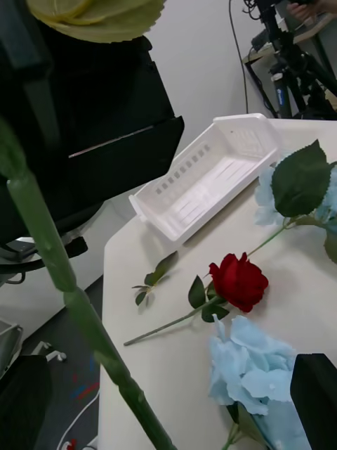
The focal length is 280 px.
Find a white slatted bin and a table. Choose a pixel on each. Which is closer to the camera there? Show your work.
White slatted bin: pixel (210, 175), depth ≈ 83.7 cm
Table: pixel (169, 351), depth ≈ 45.9 cm
Comparison: 45.9 < 83.7
Answer: table
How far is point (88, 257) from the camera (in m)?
2.61
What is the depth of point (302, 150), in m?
0.40
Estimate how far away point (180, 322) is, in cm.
49.3
